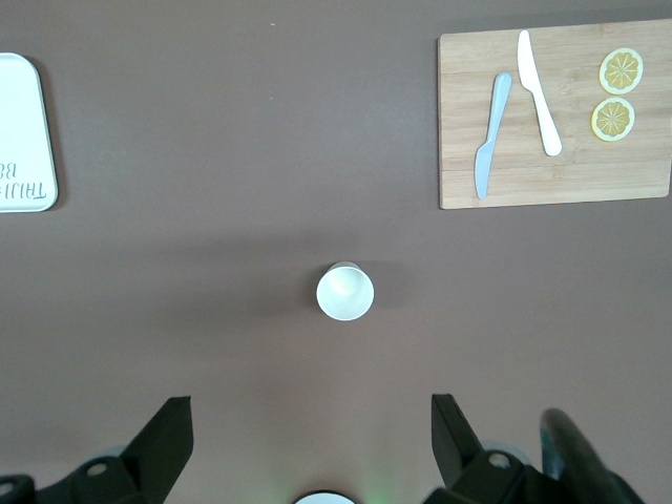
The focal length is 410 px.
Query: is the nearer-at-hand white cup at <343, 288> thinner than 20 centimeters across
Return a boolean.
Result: true
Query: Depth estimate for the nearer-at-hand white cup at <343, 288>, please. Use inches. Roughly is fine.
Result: Around 23 inches.
